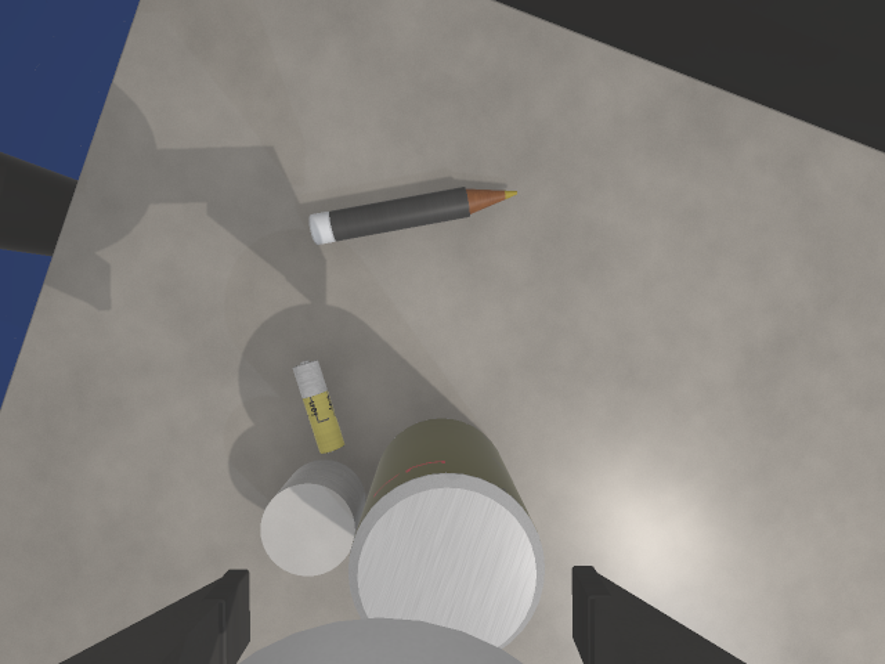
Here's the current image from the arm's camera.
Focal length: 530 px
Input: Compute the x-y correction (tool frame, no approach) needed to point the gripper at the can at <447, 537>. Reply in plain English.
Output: 1.1 centimeters right and 0.0 centimeters up to line up with the can at <447, 537>.
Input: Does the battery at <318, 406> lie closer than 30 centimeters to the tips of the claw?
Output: yes
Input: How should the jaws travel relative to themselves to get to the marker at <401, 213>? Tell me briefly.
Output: Looks like 1.3 centimeters left, 13.7 centimeters up and 13.5 centimeters forward.
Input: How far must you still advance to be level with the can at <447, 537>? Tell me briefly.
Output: 4.5 centimeters.
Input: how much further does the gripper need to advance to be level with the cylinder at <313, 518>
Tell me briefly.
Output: 11.2 centimeters from the fingertips.
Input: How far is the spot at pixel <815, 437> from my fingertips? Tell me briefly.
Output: Estimated at 27.8 centimeters.
